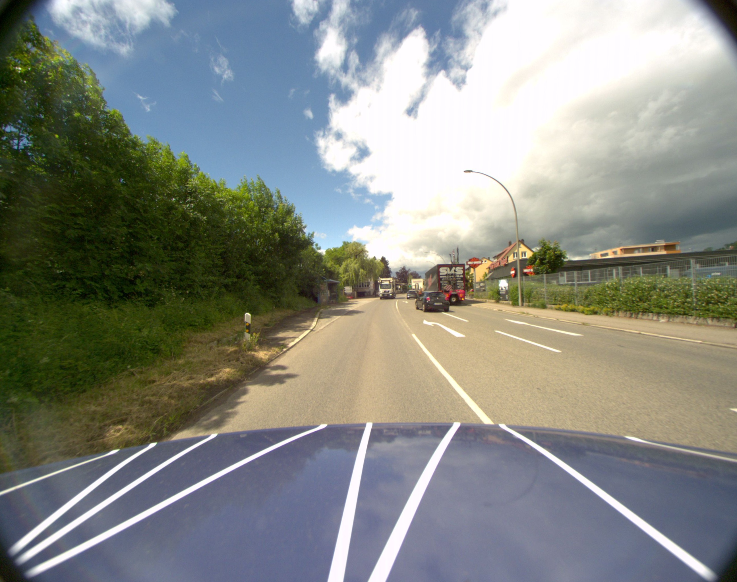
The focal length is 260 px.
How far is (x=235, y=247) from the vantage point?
1296 cm

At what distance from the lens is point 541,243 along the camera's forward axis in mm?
20163

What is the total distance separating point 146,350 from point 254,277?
1182 cm

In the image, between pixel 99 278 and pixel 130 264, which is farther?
pixel 130 264

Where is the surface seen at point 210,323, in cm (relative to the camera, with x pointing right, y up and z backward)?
(-524, -96, -850)

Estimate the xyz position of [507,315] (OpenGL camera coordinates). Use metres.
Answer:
(8.26, -1.28, -15.49)

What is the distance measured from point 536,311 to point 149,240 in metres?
18.6

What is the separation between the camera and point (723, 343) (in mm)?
6746

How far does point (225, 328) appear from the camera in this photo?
938cm

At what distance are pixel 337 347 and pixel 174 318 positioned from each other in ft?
14.7

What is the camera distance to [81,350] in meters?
4.38

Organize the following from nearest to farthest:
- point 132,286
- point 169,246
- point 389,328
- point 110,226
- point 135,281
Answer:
point 110,226 → point 132,286 → point 135,281 → point 169,246 → point 389,328

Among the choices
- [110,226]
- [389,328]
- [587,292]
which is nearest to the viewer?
[110,226]

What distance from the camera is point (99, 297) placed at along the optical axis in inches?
248

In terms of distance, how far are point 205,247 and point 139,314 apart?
4113mm

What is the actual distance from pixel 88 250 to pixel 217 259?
15.1 ft

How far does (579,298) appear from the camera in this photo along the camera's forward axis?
13.5 meters

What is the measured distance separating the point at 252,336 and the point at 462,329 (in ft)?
26.8

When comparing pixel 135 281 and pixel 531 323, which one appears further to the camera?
pixel 531 323

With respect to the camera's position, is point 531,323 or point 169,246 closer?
point 169,246

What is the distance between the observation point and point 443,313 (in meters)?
16.9

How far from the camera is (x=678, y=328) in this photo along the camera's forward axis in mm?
8574

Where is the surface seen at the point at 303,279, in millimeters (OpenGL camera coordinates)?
(-7020, 1519, -27387)
